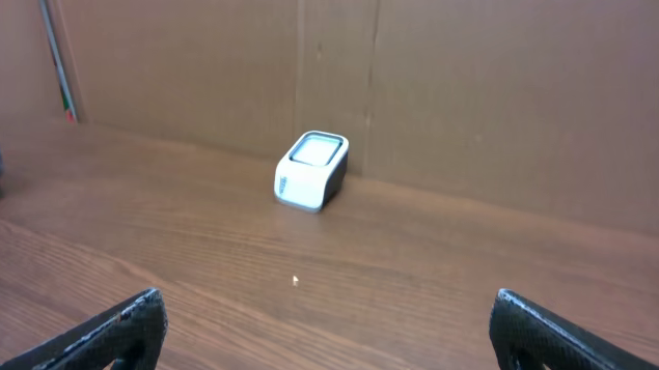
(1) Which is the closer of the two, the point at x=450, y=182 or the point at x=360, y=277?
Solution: The point at x=360, y=277.
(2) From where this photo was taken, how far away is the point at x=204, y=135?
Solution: Approximately 77.9cm.
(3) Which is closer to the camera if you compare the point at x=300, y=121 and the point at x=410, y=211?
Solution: The point at x=410, y=211.
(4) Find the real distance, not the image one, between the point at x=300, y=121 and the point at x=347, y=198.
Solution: Approximately 20.0cm.
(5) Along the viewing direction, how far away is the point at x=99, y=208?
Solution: Approximately 50.4cm.
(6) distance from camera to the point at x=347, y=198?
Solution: Approximately 57.9cm.
